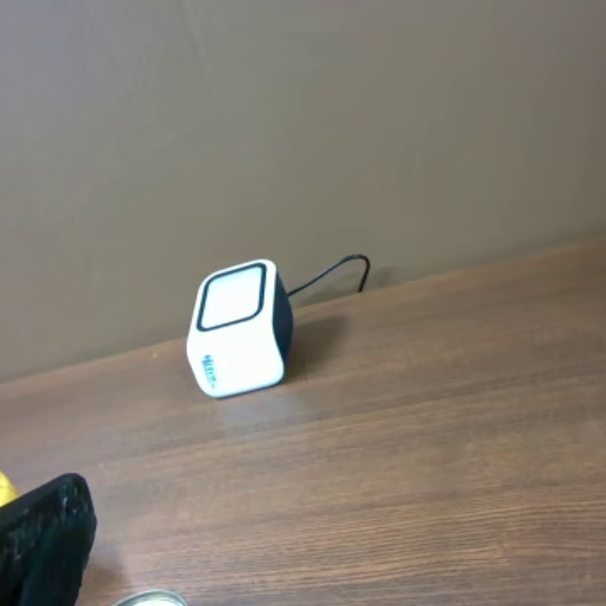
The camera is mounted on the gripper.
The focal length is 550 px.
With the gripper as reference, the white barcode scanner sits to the left.
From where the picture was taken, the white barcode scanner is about 20.2 in away.
